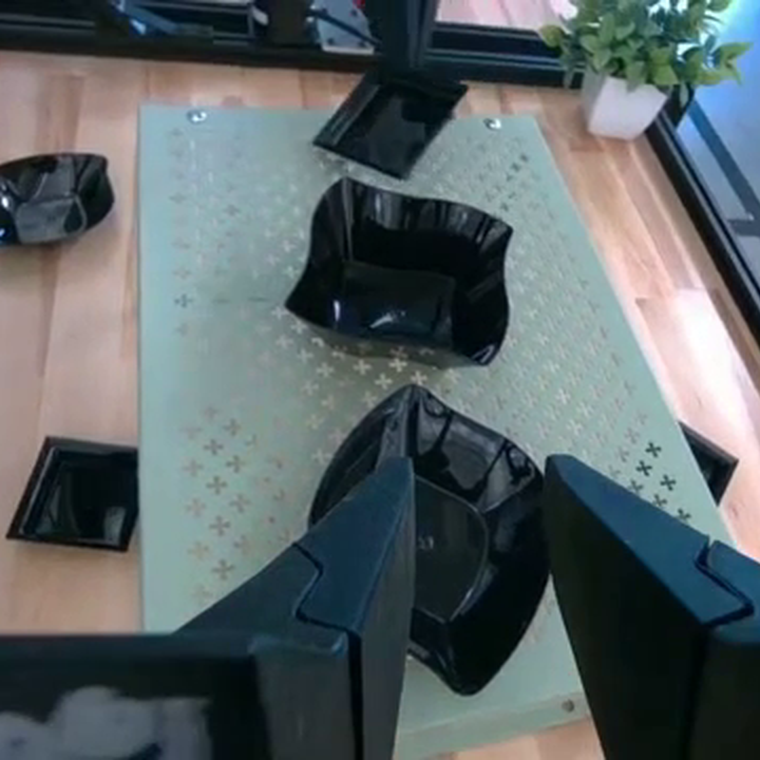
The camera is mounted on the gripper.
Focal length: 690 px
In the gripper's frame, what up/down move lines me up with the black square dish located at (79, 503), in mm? down: 143 mm
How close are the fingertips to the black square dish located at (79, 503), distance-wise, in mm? ~343 mm
